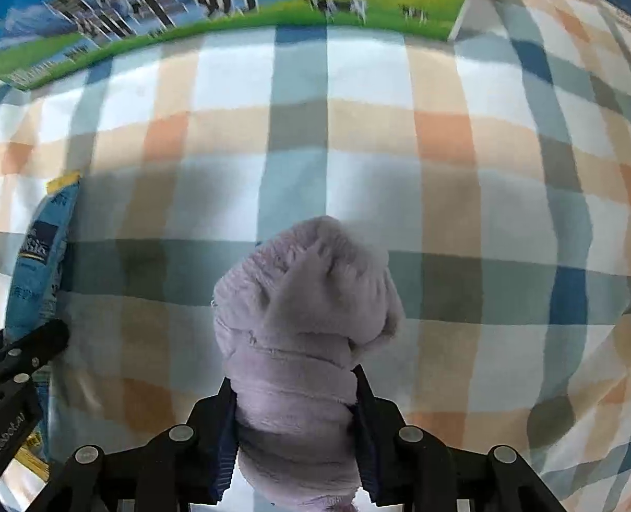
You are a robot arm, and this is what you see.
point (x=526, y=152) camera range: 163mm
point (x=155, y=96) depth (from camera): 183mm
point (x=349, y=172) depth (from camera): 168mm
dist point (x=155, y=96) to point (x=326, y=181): 136mm
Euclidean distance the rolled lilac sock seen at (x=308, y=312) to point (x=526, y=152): 175mm
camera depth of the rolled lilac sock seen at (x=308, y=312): 89mm
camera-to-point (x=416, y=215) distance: 163mm
